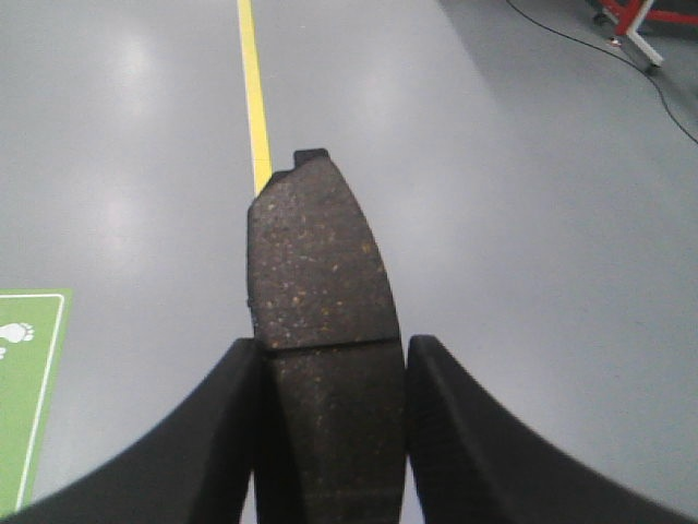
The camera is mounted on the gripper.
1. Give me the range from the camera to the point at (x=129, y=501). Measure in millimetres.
Roughly 66 millimetres from the viewpoint.
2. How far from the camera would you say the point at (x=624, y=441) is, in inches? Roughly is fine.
Depth: 48 inches.
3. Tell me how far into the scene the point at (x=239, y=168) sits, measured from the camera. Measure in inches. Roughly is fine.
Depth: 65 inches.
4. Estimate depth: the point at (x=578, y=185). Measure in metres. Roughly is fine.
1.87 metres from the camera.
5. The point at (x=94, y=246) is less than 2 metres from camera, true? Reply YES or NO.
YES
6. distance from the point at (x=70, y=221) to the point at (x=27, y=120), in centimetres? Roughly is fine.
About 47 centimetres.
